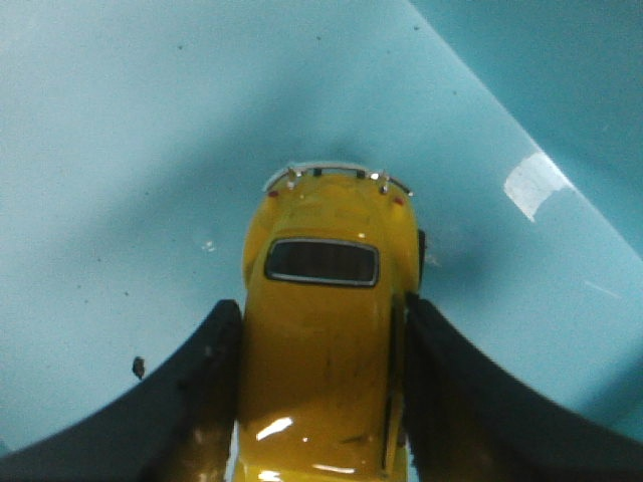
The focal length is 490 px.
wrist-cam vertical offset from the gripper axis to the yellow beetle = 3 cm up.
